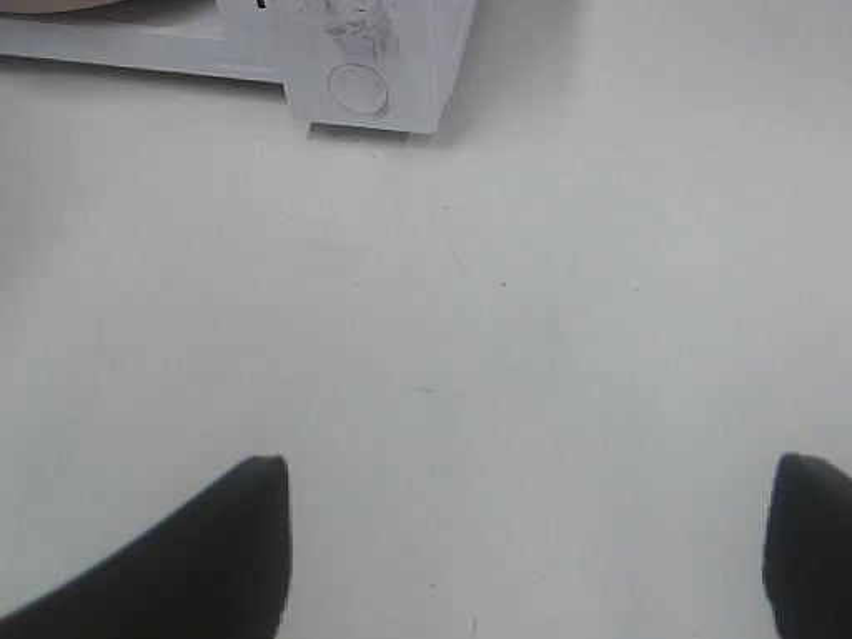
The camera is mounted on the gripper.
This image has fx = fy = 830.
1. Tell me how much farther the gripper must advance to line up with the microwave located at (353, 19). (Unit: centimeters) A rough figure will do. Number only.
37
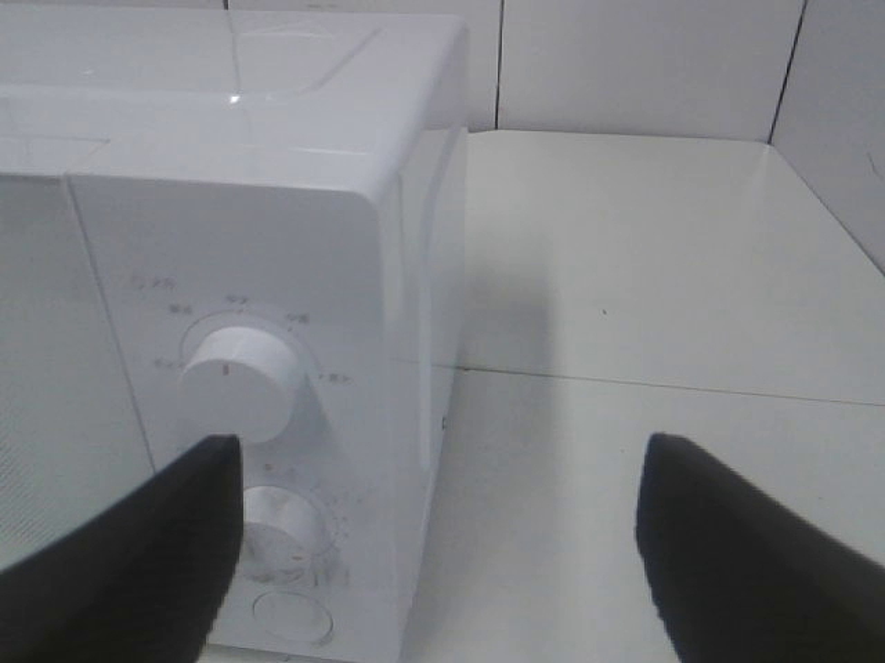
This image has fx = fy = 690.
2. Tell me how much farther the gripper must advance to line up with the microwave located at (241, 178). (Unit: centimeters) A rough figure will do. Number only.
10
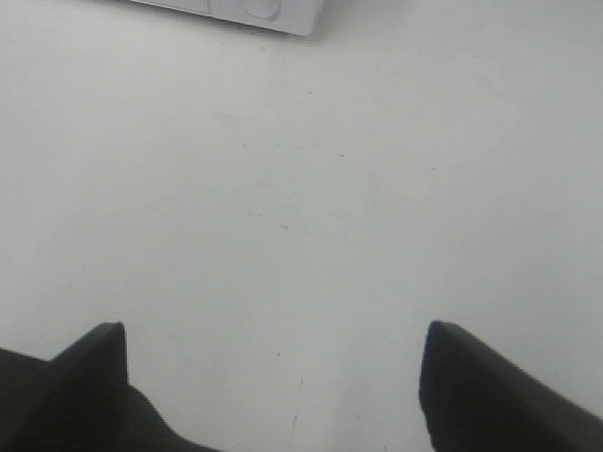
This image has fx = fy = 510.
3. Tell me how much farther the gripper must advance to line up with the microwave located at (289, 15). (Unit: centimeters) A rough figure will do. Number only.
37
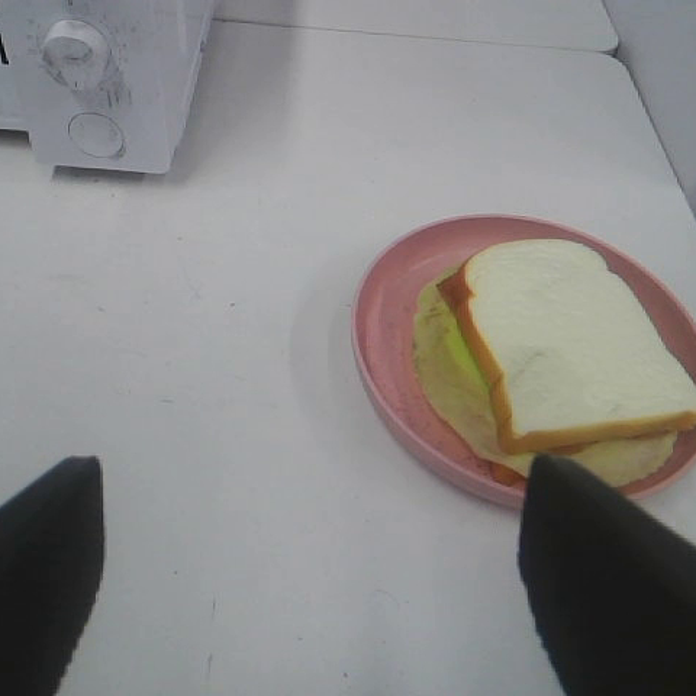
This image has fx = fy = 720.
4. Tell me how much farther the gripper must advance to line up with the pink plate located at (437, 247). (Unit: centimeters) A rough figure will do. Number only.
36
